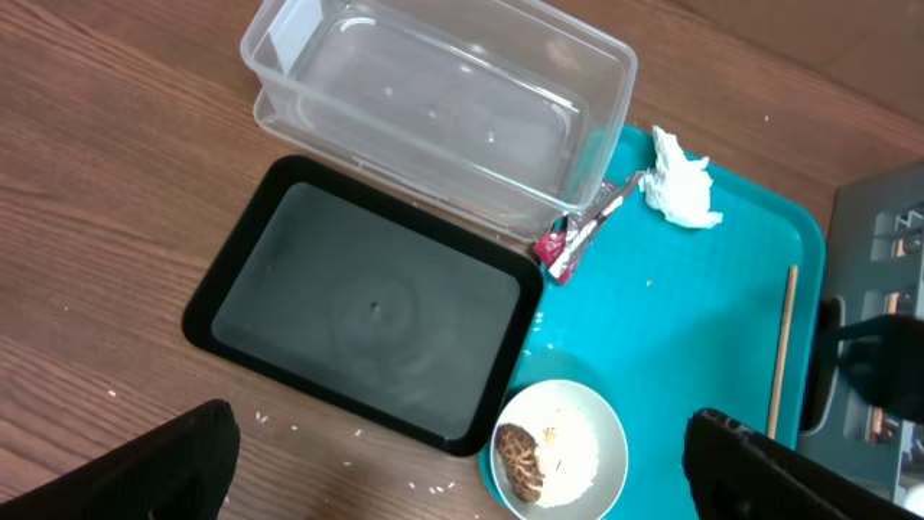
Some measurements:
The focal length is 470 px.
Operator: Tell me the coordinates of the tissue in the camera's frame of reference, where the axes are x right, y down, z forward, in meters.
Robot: 0.221, -0.079, 0.487
